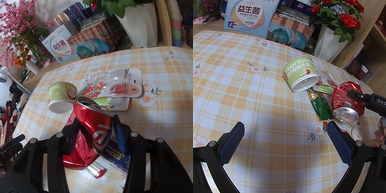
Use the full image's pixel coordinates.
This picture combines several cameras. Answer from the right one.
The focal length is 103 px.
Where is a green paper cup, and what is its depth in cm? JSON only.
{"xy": [300, 74], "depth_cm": 21.4}
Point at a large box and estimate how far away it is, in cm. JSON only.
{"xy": [250, 17], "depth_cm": 40.2}
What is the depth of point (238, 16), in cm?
39.2
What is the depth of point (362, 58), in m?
0.751
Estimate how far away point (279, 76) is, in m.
0.280
